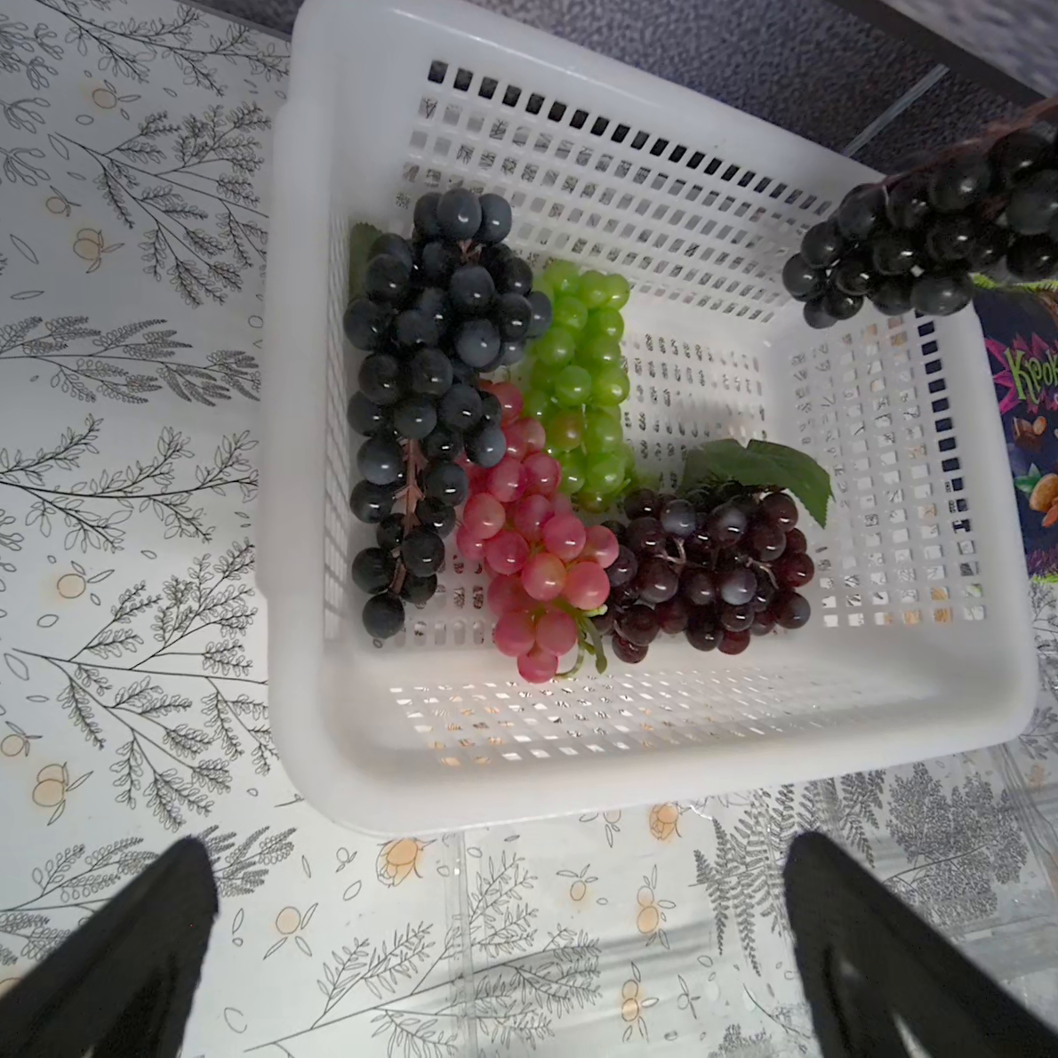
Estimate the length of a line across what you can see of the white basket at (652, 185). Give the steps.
Real size ≈ 26.3 cm
Edges: (580, 49), (666, 799)
Apparent size = √((666 - 580)² + (799 - 49)²) = 755 px
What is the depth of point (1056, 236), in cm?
20.9
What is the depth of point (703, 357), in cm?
37.5
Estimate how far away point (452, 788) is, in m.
0.170
